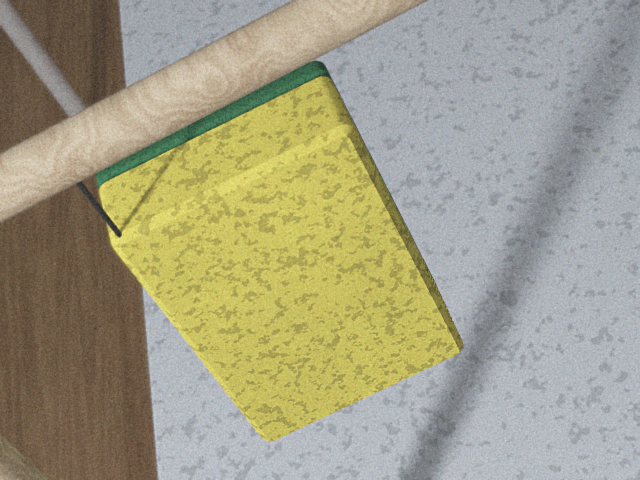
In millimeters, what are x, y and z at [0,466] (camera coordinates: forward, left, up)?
(375, 89, -63)

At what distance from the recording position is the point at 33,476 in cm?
38.8

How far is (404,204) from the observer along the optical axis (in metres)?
0.70

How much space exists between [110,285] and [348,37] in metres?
1.48

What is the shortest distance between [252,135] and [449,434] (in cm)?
30.0

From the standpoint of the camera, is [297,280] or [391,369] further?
[391,369]

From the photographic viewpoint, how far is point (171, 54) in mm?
855

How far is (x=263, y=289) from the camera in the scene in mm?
363

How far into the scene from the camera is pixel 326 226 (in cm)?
35.3

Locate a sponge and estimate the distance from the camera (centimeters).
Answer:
(280, 254), 35.5 centimeters

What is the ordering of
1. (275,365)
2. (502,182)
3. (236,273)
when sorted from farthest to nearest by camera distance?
(502,182)
(275,365)
(236,273)

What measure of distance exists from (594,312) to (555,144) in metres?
0.11

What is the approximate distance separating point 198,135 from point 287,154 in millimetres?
30

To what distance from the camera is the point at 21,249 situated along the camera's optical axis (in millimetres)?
1864

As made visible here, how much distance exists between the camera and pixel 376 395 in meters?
0.64

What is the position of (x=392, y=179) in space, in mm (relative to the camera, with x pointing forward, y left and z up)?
(718, -39, 32)

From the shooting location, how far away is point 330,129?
33.3 centimetres

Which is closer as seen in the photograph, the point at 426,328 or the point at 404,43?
the point at 426,328
